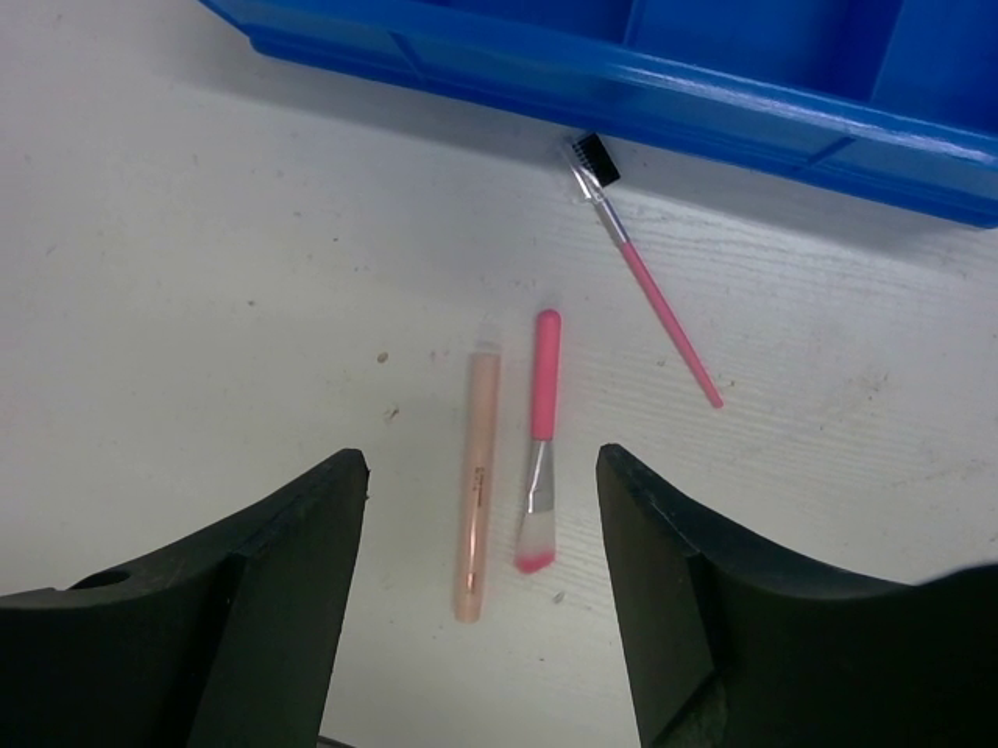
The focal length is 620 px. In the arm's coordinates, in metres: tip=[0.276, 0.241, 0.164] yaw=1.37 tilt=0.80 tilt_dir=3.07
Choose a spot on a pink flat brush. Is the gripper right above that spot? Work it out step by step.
Pink flat brush: pixel (543, 451)
Going straight down, the gripper lands at: (530, 395)
Offset right in the image ~ 0.005 m
Offset up in the image ~ -0.026 m
Image right, in the arm's axes = (cos(yaw), sin(yaw)) = (cos(1.37), sin(1.37)) = (0.199, 0.980)
Image up, in the arm's axes = (-sin(yaw), cos(yaw)) = (-0.980, 0.199)
Move = offset right * image right + offset up * image up = 0.005 * (0.199, 0.980) + (-0.026) * (-0.980, 0.199) = (0.026, 0.000) m
New position = tip + move = (0.276, 0.241) + (0.026, 0.000) = (0.302, 0.241) m
Distance to move = sqrt(0.026**2 + 0.000**2) = 0.026 m
Lined up (within 0.02 m)? 0.026 >= 0.02, so no
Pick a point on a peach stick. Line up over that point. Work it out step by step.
Peach stick: pixel (477, 485)
Going straight down, the gripper lands at: (530, 395)
Offset right in the image ~ -0.026 m
Offset up in the image ~ -0.043 m
Image right, in the arm's axes = (cos(yaw), sin(yaw)) = (cos(1.37), sin(1.37)) = (0.199, 0.980)
Image up, in the arm's axes = (-sin(yaw), cos(yaw)) = (-0.980, 0.199)
Move = offset right * image right + offset up * image up = -0.026 * (0.199, 0.980) + (-0.043) * (-0.980, 0.199) = (0.037, -0.034) m
New position = tip + move = (0.276, 0.241) + (0.037, -0.034) = (0.313, 0.207) m
Distance to move = sqrt(0.037**2 + (-0.034)**2) = 0.050 m
Already lined up (within 0.02 m)? 0.050 >= 0.02, so no
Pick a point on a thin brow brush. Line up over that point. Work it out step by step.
Thin brow brush: pixel (663, 307)
Going straight down, the gripper lands at: (530, 395)
Offset right in the image ~ 0.059 m
Offset up in the image ~ 0.040 m
Image right, in the arm's axes = (cos(yaw), sin(yaw)) = (cos(1.37), sin(1.37)) = (0.199, 0.980)
Image up, in the arm's axes = (-sin(yaw), cos(yaw)) = (-0.980, 0.199)
Move = offset right * image right + offset up * image up = 0.059 * (0.199, 0.980) + 0.040 * (-0.980, 0.199) = (-0.027, 0.066) m
New position = tip + move = (0.276, 0.241) + (-0.027, 0.066) = (0.249, 0.307) m
Distance to move = sqrt((-0.027)**2 + 0.066**2) = 0.071 m
Already lined up (within 0.02 m)? 0.071 >= 0.02, so no
